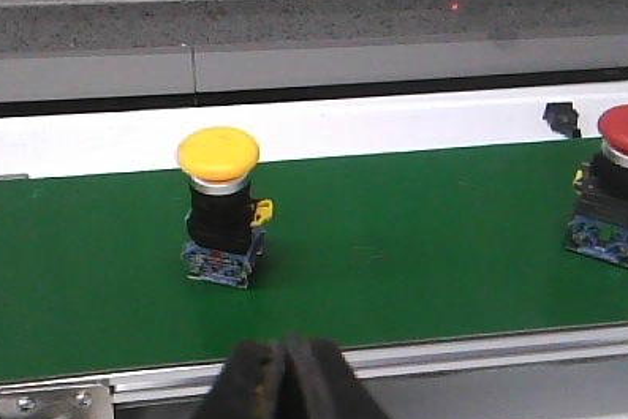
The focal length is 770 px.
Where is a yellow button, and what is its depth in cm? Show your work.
Position in the image: (215, 154)
Edges: (177, 154), (258, 154)
Apparent size = 258 − 177 = 81 px
Actual size ≈ 3.6 cm
Distance = focal length × actual size ÷ apparent size = 770 × 3.6 ÷ 81 = 34.2 cm
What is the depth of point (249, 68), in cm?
63.3
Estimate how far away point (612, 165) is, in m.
0.38
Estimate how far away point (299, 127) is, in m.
0.62
